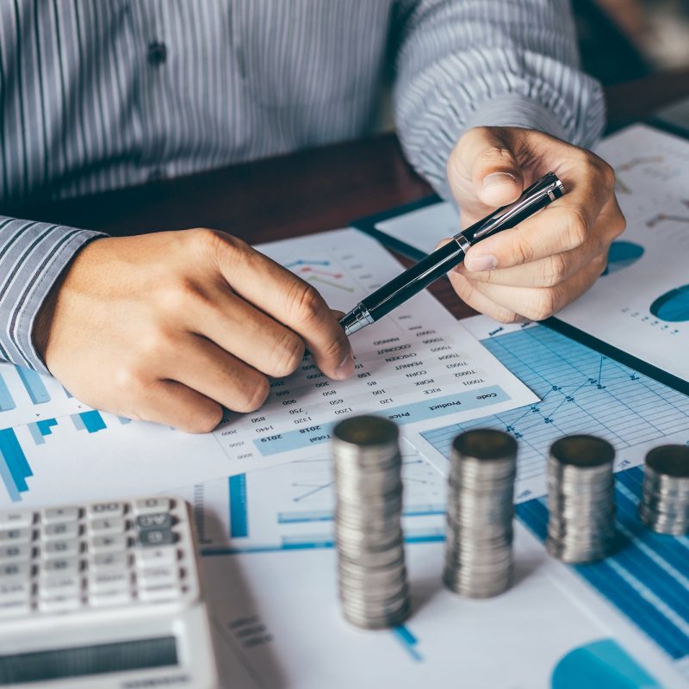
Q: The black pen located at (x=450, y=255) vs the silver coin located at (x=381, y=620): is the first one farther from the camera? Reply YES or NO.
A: YES
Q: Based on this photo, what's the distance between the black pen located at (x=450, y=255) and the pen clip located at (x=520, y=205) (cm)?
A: 4.1 centimetres
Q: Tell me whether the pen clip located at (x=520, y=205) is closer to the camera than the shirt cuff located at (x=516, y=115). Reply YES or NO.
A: YES
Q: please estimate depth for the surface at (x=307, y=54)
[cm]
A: 89.5 centimetres
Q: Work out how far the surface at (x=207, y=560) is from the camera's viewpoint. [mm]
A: 518 millimetres
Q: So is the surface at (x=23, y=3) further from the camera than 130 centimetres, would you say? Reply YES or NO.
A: NO
